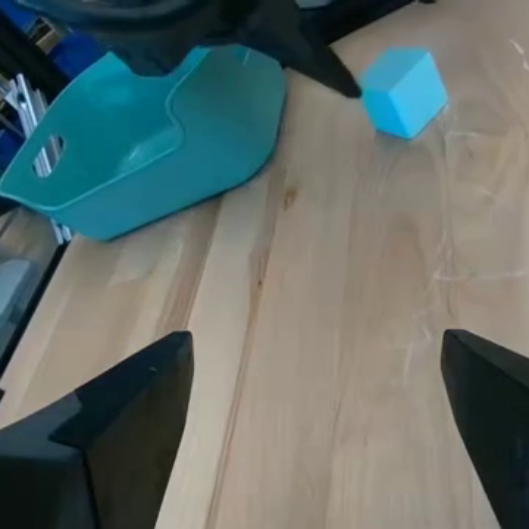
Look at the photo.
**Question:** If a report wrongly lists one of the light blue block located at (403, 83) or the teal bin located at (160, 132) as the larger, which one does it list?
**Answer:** The light blue block.

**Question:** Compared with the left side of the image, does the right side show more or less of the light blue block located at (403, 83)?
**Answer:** More.

